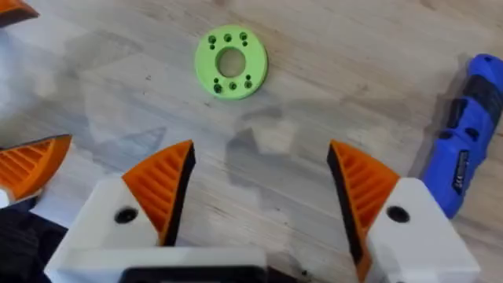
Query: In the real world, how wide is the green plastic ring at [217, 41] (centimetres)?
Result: That'd be about 8.8 cm.
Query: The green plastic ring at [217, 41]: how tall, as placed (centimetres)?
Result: I'd say 2.1 cm.
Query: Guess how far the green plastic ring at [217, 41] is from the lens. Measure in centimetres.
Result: I'd estimate 34.9 cm.
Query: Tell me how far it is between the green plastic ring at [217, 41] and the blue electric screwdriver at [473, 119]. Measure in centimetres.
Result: They're about 30.9 cm apart.
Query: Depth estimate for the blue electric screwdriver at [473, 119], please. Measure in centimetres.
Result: Around 32.4 cm.
